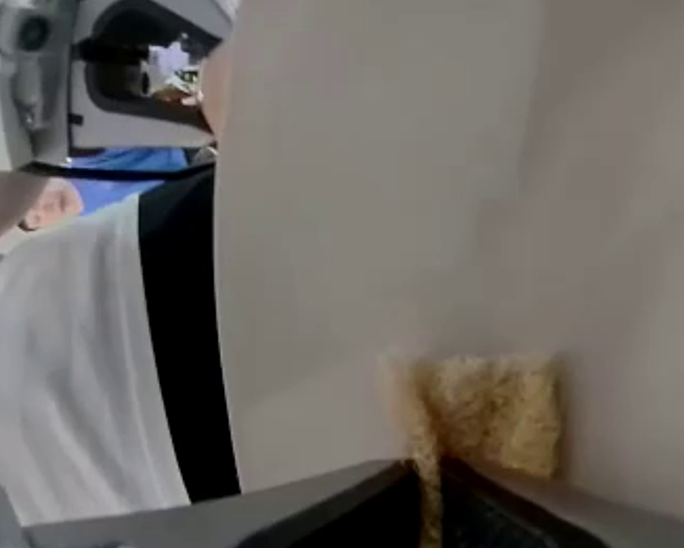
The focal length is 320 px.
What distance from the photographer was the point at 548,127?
7.3cm

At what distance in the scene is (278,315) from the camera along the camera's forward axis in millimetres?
130

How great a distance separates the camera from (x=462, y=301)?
101mm

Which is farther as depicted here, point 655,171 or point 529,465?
point 529,465

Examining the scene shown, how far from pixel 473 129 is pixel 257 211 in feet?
0.267

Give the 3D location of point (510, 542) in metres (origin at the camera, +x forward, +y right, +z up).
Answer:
(0.053, 0.036, -0.065)

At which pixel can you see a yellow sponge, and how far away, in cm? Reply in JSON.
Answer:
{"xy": [498, 412], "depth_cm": 9.6}

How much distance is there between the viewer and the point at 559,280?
0.078 metres

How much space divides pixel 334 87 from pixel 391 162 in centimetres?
3.3

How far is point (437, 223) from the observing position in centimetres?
10.1

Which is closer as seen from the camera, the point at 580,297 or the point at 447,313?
the point at 580,297

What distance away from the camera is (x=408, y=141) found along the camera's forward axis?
98mm

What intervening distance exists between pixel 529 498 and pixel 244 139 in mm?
150

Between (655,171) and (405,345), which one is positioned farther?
(405,345)

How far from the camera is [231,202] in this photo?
0.125 metres

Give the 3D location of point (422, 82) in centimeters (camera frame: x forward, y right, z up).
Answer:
(9.0, 2.2, 6.0)

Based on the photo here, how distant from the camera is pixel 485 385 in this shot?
9.8cm

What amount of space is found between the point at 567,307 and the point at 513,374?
33mm
